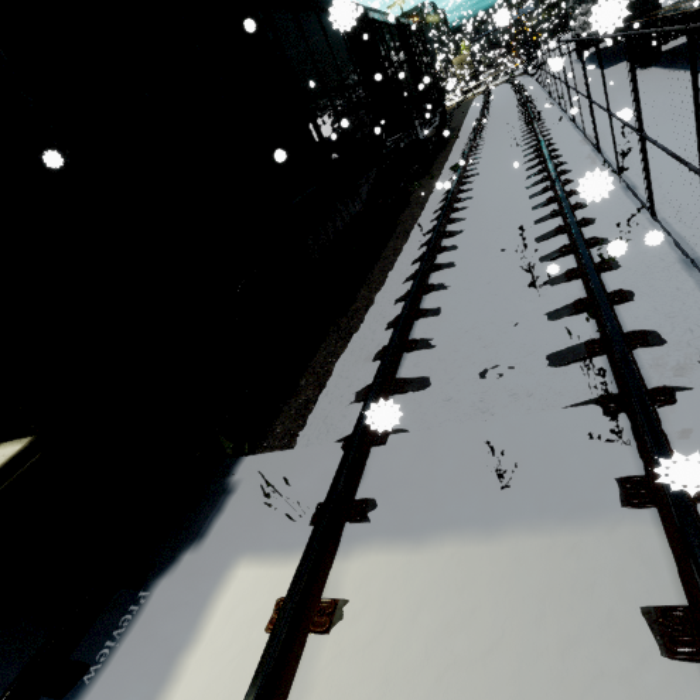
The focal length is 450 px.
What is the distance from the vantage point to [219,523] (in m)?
3.85

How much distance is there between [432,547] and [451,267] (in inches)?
188

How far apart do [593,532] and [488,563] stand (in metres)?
0.58

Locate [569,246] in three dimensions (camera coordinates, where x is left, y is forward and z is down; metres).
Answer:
(-2.70, 5.47, -1.27)

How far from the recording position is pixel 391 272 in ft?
26.5

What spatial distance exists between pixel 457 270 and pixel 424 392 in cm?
290

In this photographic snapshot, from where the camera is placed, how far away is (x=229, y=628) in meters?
2.91

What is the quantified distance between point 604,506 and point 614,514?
0.21 feet

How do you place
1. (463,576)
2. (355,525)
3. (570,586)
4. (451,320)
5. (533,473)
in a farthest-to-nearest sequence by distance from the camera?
(451,320) → (355,525) → (533,473) → (463,576) → (570,586)

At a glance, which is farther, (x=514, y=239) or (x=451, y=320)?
(x=514, y=239)

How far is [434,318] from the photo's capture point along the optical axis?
550 cm

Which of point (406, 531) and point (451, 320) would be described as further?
point (451, 320)

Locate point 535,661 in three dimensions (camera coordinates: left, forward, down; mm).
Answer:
(-841, 2036, 1405)

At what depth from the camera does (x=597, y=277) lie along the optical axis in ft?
14.0

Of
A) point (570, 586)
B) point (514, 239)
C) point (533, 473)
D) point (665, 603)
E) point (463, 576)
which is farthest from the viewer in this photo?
point (514, 239)

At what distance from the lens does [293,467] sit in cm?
409

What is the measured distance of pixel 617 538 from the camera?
7.62 ft

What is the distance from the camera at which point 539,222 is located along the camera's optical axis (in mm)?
6768

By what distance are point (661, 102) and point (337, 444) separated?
500 inches

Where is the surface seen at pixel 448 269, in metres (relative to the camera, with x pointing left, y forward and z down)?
(-1.49, 6.71, -1.21)

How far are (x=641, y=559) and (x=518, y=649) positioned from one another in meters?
0.75

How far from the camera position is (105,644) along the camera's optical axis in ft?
10.7

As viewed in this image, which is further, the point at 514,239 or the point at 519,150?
the point at 519,150
